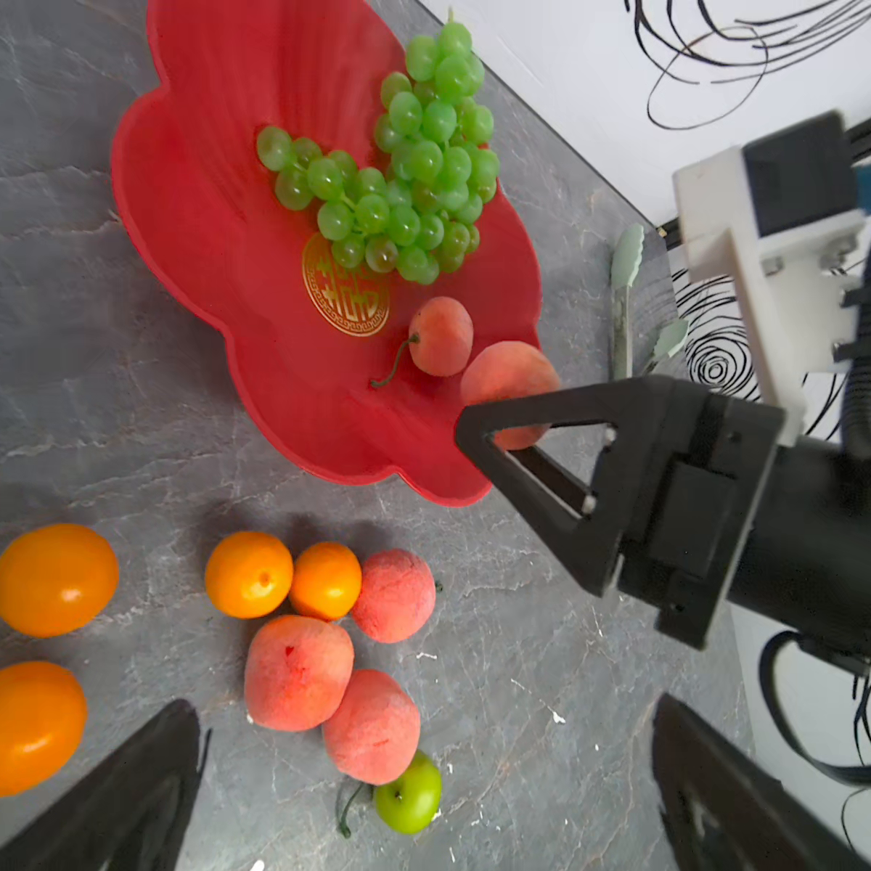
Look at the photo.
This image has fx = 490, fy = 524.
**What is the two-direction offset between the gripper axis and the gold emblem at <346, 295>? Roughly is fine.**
left 5 centimetres and up 3 centimetres

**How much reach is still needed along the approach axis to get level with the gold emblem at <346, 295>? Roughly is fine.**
approximately 22 centimetres

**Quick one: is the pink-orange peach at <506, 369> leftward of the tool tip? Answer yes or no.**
no

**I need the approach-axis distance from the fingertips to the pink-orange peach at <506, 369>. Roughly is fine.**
approximately 12 centimetres

